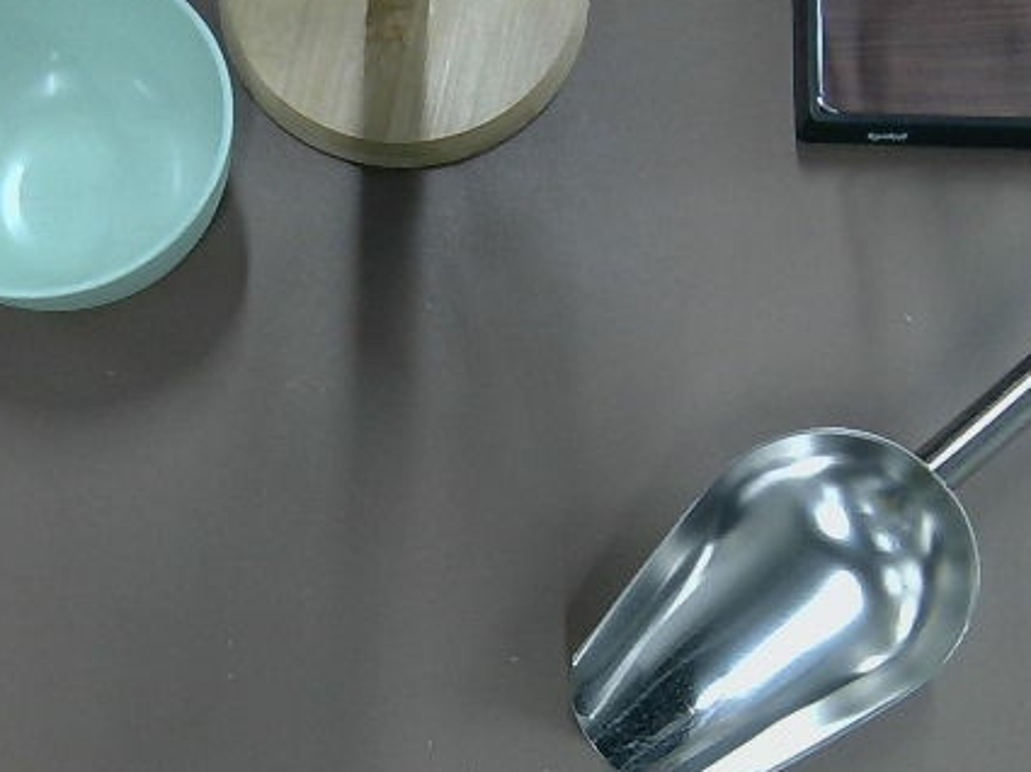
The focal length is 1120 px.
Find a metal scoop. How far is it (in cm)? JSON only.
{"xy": [782, 612], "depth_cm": 39.5}
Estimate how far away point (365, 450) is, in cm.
43.2
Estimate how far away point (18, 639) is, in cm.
41.9
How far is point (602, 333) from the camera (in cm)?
44.1
